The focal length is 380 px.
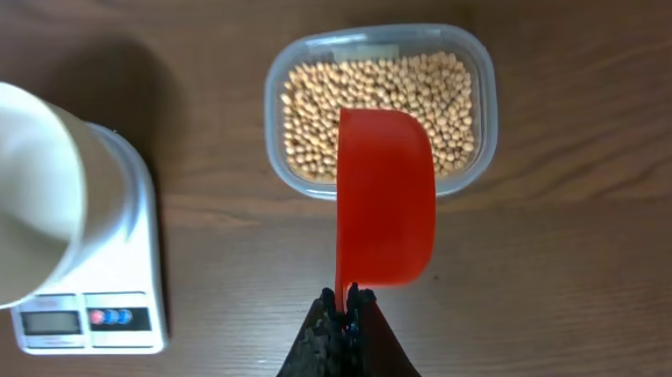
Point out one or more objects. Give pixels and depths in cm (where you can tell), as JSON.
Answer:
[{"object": "scoop", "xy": [385, 198], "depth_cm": 9.5}, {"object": "clear tub", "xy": [483, 69]}, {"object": "beans", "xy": [314, 112], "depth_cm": 28.4}]

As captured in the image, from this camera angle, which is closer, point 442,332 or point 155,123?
point 442,332

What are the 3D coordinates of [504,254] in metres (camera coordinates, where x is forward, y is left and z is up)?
(0.318, -0.143, -0.056)

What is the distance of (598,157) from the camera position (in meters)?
0.309

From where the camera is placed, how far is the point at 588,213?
309mm

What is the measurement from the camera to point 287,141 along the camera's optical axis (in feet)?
0.913

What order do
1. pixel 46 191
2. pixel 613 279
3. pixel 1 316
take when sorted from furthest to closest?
pixel 1 316 → pixel 46 191 → pixel 613 279

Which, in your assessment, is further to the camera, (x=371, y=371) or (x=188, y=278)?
(x=188, y=278)

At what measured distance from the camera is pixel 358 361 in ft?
0.216

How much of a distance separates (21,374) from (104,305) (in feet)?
0.461

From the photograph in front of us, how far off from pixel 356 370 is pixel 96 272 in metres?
0.362

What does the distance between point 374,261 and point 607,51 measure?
330mm

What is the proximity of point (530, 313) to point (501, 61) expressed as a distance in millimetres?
215

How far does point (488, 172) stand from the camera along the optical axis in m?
0.321

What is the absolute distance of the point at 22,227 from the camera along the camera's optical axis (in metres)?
0.336

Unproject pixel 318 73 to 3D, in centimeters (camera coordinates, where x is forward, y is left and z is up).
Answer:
(28.3, 1.3, 8.7)

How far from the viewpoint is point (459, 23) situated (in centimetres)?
32.4

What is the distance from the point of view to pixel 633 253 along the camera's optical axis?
305 mm
